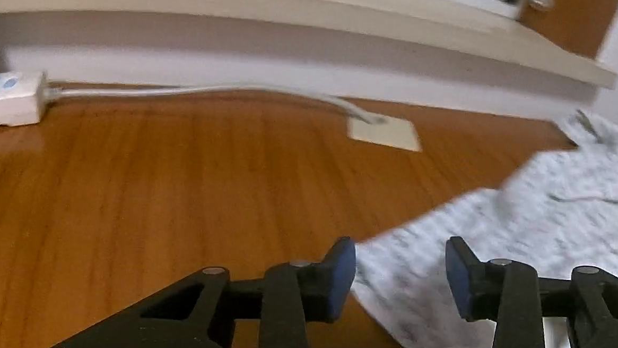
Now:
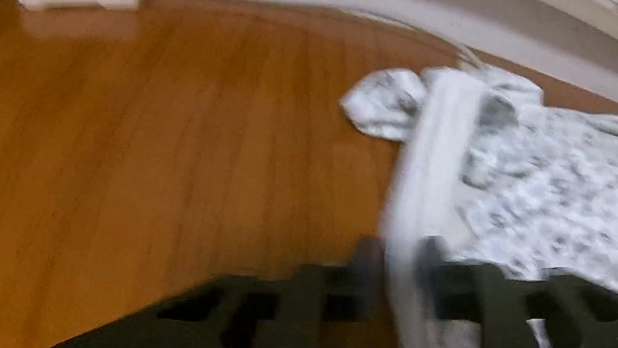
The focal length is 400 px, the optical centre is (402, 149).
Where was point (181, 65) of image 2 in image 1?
[83, 182]
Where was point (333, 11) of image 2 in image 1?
[220, 91]
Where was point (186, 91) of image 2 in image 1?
[90, 210]
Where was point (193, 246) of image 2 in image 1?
out of view
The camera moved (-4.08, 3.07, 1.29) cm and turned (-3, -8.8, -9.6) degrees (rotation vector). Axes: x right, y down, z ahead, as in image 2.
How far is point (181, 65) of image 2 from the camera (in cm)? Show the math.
Same point in image 1: (83, 182)
Lens distortion: too large to triangulate
Depth ~ 22.2 cm
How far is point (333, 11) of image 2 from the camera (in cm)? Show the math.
Same point in image 1: (220, 91)
Lens distortion: too large to triangulate
Depth ~ 35.4 cm
